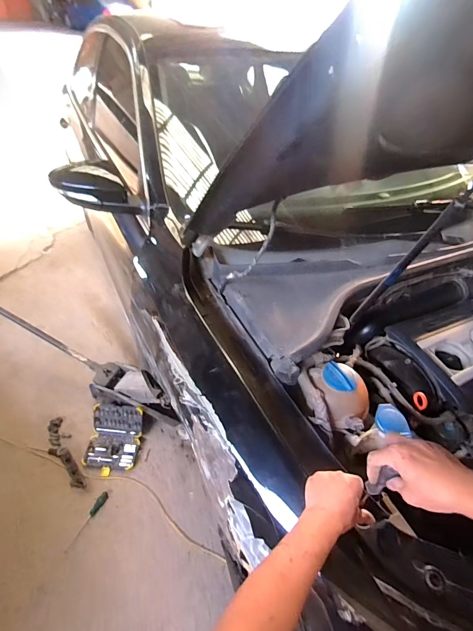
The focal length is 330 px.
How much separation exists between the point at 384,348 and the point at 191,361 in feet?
1.800

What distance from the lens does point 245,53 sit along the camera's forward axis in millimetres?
2077

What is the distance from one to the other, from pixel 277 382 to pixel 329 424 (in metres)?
0.139

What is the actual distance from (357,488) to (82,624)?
124.5 cm

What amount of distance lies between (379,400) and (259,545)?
1.533 ft

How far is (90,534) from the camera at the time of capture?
133.1cm

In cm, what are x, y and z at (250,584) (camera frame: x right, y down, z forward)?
(1.8, 32.9, 38.6)

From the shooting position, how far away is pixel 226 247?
1.006 m

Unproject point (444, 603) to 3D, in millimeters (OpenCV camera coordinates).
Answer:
(308, 425, 461)

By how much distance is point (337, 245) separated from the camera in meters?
1.046

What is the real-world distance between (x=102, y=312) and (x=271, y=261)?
1898 millimetres

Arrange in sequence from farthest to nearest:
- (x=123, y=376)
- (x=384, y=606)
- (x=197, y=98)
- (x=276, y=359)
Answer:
(x=197, y=98) → (x=123, y=376) → (x=276, y=359) → (x=384, y=606)

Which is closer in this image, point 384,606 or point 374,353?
point 384,606

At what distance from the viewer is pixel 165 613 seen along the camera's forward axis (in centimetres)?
114.1

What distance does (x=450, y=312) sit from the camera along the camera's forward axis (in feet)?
3.281

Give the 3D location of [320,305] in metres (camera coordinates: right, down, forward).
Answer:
(0.220, -0.022, 0.861)

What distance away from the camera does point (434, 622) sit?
463 mm

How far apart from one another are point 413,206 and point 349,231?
284 mm

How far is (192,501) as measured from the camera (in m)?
1.437

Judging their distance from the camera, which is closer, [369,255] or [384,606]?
[384,606]

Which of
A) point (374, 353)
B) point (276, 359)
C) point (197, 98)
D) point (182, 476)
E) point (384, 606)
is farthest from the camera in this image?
point (197, 98)

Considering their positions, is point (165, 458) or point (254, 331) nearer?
point (254, 331)

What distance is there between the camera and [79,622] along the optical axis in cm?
111.6
